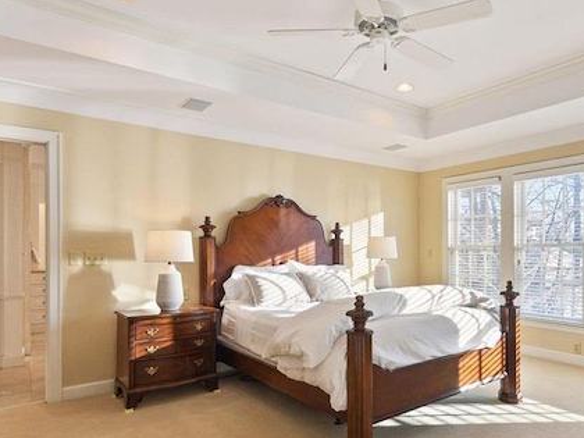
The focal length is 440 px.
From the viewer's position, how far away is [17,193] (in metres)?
5.42

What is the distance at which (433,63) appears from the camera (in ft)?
9.94

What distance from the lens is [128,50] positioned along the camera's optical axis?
134 inches

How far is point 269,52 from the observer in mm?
3749

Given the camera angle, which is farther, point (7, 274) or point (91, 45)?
point (7, 274)

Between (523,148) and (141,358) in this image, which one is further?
(523,148)

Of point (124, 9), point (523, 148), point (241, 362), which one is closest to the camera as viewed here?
point (124, 9)

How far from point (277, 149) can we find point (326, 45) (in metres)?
1.75

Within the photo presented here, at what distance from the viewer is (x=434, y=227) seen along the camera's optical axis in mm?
6178

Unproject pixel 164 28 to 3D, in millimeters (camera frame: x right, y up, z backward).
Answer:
(-898, 1371, -3455)

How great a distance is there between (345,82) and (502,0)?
1712mm

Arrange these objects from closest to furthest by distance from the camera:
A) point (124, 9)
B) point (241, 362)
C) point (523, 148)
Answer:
1. point (124, 9)
2. point (241, 362)
3. point (523, 148)

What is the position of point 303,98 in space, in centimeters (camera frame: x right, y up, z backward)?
(13, 112, -423)

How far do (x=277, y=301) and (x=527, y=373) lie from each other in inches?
103

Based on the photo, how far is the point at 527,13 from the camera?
2.94m

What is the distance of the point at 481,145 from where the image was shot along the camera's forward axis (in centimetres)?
537

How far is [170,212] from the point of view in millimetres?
4445

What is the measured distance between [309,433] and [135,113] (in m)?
3.19

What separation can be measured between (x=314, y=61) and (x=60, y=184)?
7.76 ft

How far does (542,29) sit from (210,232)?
337 centimetres

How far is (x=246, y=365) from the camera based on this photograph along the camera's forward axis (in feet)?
12.2

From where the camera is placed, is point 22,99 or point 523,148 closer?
point 22,99

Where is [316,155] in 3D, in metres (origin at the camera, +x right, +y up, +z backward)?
(0.32, 0.77, -5.43)
